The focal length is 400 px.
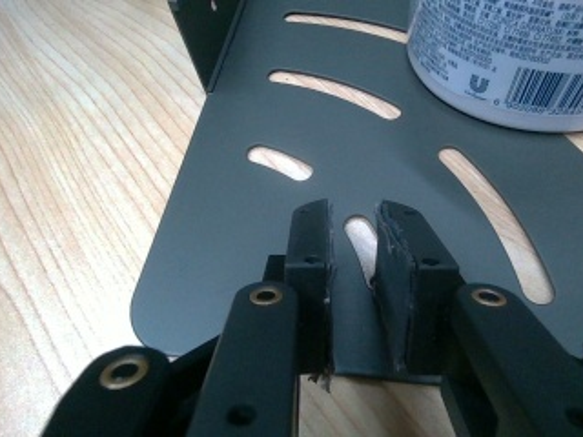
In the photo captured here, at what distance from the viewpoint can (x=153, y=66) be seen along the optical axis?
176 millimetres

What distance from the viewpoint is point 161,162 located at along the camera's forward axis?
145 millimetres

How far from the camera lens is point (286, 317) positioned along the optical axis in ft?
0.207

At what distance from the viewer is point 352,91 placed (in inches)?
5.83

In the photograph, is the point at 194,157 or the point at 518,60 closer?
the point at 518,60

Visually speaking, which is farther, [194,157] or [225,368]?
[194,157]

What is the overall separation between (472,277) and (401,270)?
1.36 inches

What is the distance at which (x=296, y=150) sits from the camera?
5.39 inches

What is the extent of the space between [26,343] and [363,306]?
9.6cm

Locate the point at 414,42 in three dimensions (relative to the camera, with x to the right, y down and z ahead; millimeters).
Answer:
(45, -64, 141)

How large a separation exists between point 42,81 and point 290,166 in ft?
0.419

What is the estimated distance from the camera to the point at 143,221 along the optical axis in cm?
13.2

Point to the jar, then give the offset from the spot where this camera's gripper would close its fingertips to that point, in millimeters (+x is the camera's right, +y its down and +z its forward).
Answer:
[538, 62], offset (52, -51, -8)

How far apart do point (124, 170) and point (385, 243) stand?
103 mm

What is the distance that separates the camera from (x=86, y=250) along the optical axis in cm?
12.9

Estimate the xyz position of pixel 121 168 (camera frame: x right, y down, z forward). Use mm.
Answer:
(-61, -18, 146)

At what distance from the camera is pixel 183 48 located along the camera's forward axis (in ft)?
0.592

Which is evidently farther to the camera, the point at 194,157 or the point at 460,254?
the point at 194,157
